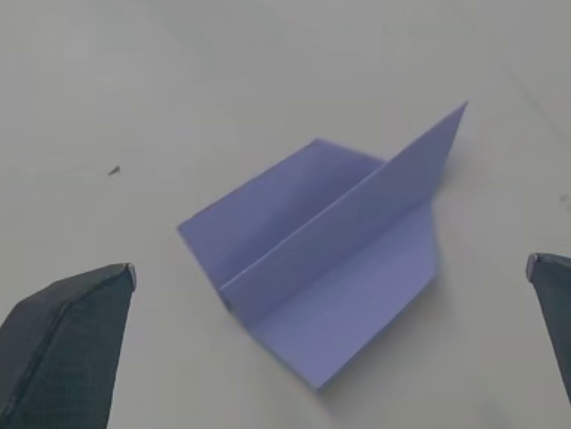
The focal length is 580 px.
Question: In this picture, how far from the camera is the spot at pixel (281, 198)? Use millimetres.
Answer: I'd say 248 mm.

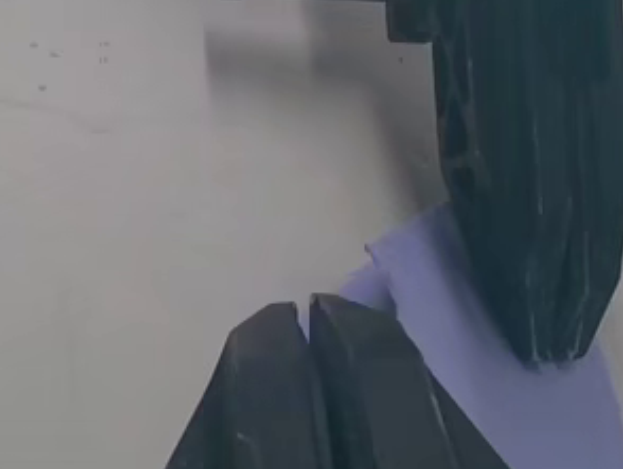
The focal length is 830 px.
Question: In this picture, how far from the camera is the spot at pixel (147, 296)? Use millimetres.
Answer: I'd say 144 mm.

